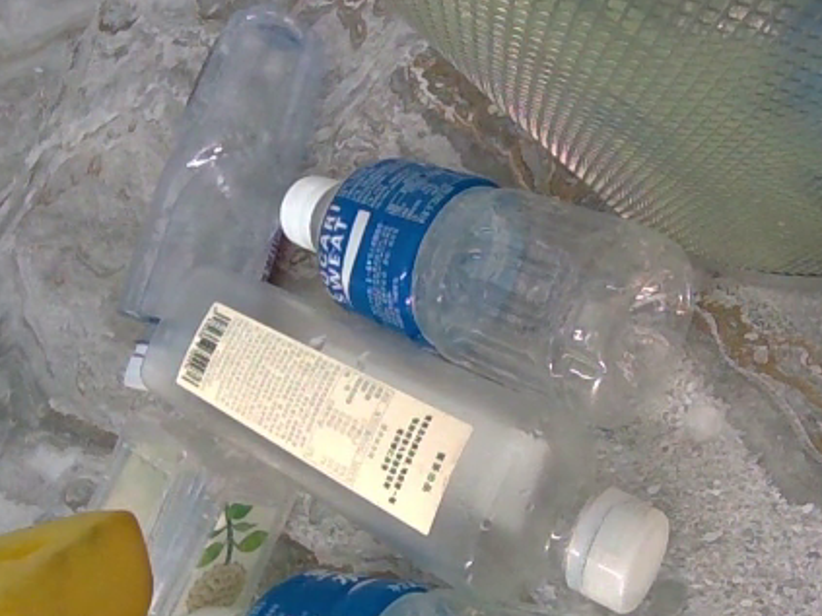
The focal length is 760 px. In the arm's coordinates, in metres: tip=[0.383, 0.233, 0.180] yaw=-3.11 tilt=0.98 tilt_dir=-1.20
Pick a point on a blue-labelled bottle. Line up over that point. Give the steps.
Blue-labelled bottle: at (475, 267)
Spot straight below the gripper: (771, 588)
Error right in the image ≈ -0.063 m
Error up in the image ≈ 0.092 m
Image right, in the arm's axes = (cos(yaw), sin(yaw)) = (cos(-3.11), sin(-3.11)) = (-1.000, -0.032)
Image up, in the arm's axes = (-sin(yaw), cos(yaw)) = (0.032, -1.000)
Move = error right * image right + error up * image up = -0.063 * (-1.000, -0.032) + 0.092 * (0.032, -1.000) = (0.066, -0.090) m
Target = tip + move = (0.383, 0.233) + (0.066, -0.090) = (0.449, 0.143) m
Distance to move = sqrt(0.066^2 + (-0.090)^2) = 0.112 m
Already lined up (within 0.02 m)? 0.112 >= 0.02, so no
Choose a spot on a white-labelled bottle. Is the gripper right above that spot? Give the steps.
White-labelled bottle: at (377, 442)
Spot straight below the gripper: (771, 588)
Error right in the image ≈ -0.098 m
Error up in the image ≈ 0.042 m
Image right, in the arm's axes = (cos(yaw), sin(yaw)) = (cos(-3.11), sin(-3.11)) = (-1.000, -0.032)
Image up, in the arm's axes = (-sin(yaw), cos(yaw)) = (0.032, -1.000)
Move = error right * image right + error up * image up = -0.098 * (-1.000, -0.032) + 0.042 * (0.032, -1.000) = (0.099, -0.039) m
Target = tip + move = (0.383, 0.233) + (0.099, -0.039) = (0.482, 0.194) m
Distance to move = sqrt(0.099^2 + (-0.039)^2) = 0.106 m
Lined up (within 0.02 m)? 0.106 >= 0.02, so no
